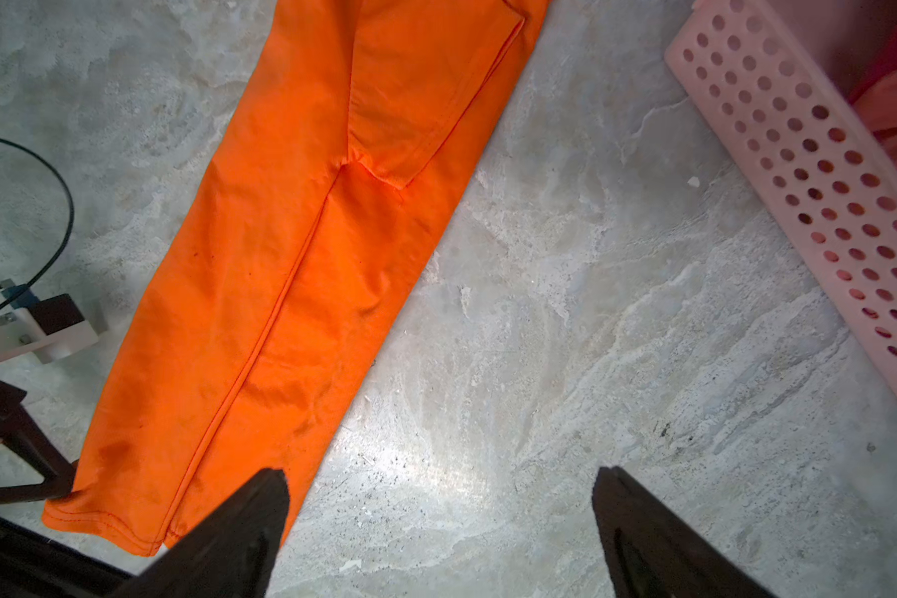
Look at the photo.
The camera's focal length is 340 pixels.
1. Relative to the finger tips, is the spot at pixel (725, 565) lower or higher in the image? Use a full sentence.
The spot at pixel (725, 565) is lower in the image.
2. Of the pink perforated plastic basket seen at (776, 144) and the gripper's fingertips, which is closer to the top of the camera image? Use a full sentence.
The pink perforated plastic basket seen at (776, 144) is closer to the top edge than the gripper's fingertips.
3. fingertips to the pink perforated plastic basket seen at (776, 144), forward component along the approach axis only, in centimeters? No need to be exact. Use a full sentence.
In the gripper's forward direction, the gap from the tips to the pink perforated plastic basket seen at (776, 144) measures 16 cm.
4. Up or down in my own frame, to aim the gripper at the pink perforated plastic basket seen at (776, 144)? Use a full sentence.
In the tool frame, pointing straight at the pink perforated plastic basket seen at (776, 144) requires the gripper to move up.
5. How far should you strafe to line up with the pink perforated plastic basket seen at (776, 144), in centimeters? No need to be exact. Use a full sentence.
With respect to the gripper tips, the lateral displacement of the pink perforated plastic basket seen at (776, 144) is 21 cm to the right.
